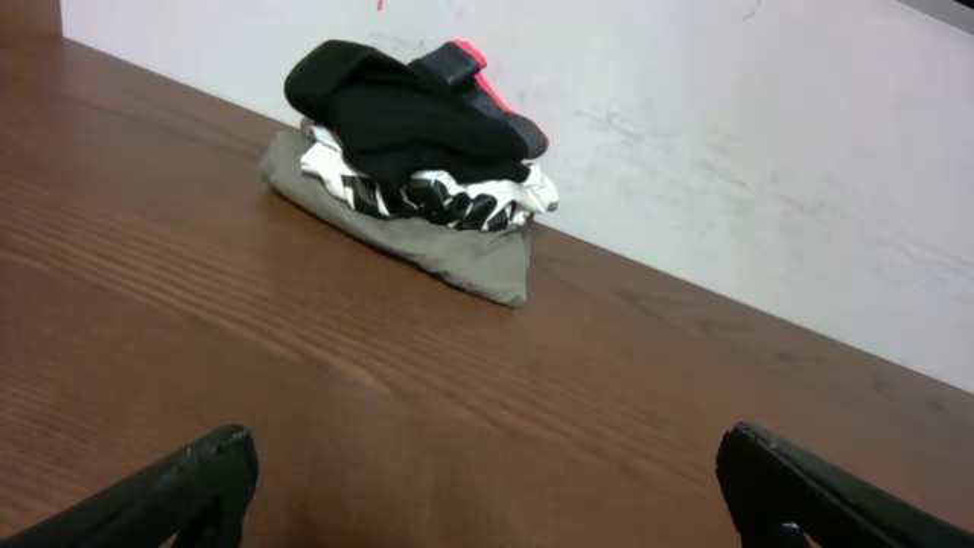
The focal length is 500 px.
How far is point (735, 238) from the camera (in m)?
0.61
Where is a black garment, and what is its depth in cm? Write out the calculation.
Pixel: (407, 127)
Opposite edges: (300, 61), (482, 180)
Span in pixels = √((482 − 300)² + (180 − 61)²) = 217 px
Physical span ≈ 19.3 cm
Distance = focal length × physical span ÷ span in pixels = 500 × 19.3 ÷ 217 = 44.5 cm
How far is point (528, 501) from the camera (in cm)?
28.9
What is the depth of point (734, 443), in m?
0.09
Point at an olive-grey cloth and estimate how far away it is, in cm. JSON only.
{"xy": [478, 259], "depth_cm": 43.4}
